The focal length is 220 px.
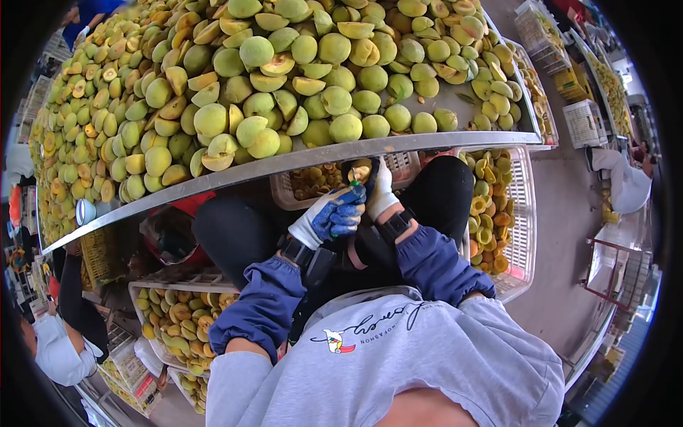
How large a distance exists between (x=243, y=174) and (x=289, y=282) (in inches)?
7.44

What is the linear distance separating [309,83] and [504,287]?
0.880m

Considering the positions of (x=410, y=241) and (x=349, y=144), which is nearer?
(x=349, y=144)

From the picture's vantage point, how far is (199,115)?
0.877ft

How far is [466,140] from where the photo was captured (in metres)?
0.339

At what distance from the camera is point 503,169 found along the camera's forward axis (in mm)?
569

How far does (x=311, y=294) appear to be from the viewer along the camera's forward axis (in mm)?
374

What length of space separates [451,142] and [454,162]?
9.8cm

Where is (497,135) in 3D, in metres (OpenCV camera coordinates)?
(0.342, -0.167, 0.340)

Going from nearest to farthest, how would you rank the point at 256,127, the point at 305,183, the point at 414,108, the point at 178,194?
1. the point at 256,127
2. the point at 178,194
3. the point at 414,108
4. the point at 305,183

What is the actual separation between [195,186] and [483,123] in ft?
1.967

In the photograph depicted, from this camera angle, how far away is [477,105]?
394mm

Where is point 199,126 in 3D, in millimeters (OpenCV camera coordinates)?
(-210, -139, 273)

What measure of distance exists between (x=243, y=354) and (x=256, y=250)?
187 millimetres

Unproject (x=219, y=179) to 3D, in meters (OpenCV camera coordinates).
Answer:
(-0.188, -0.059, 0.320)

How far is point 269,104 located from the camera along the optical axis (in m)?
0.306

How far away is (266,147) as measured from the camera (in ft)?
1.041

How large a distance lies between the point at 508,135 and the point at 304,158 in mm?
436

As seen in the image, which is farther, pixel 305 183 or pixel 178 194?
pixel 305 183

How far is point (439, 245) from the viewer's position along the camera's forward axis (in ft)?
1.090

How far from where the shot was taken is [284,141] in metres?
0.355

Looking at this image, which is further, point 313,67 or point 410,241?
point 410,241

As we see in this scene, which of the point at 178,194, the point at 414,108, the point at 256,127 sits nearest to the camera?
the point at 256,127
